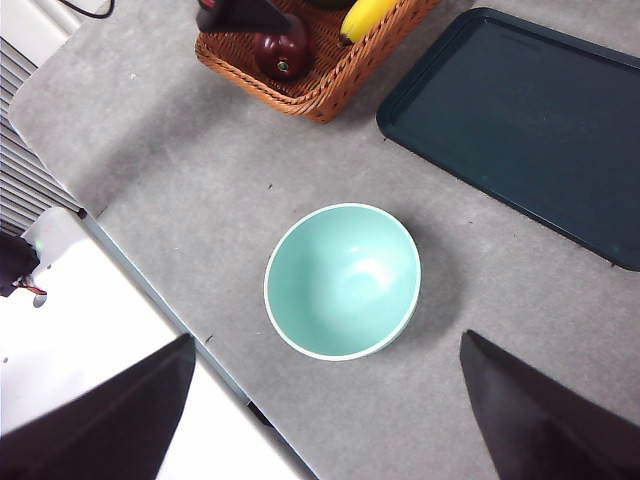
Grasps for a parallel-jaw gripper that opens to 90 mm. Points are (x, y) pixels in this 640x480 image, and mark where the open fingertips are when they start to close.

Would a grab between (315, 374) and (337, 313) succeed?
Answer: Yes

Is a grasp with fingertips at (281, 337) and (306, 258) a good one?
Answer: No

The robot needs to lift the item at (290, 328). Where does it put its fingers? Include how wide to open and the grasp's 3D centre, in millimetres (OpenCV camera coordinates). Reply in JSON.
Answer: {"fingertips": [[323, 372], [348, 316]], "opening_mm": 44, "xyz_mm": [6, 78, 333]}

